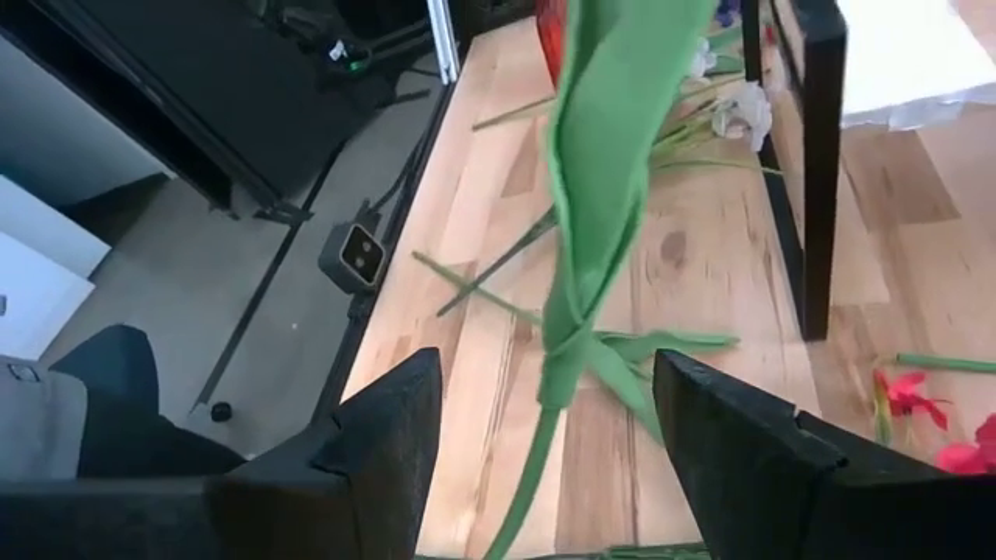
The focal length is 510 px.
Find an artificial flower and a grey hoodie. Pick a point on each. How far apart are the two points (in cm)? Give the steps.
Artificial flower: pixel (741, 117), depth: about 36.2 cm
Grey hoodie: pixel (42, 395), depth: about 55.2 cm
Offset in the image plane: about 72.4 cm
Depth offset = 55.2 - 36.2 = 19.0 cm
Straight-line distance = sqrt(offset in the image plane^2 + depth offset^2) = sqrt(72.4^2 + 19.0^2) = 74.9 cm
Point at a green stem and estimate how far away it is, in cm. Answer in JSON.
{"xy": [936, 363], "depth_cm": 23.9}
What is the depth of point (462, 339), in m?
0.372
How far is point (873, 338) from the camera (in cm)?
26.1
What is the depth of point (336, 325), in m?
1.793
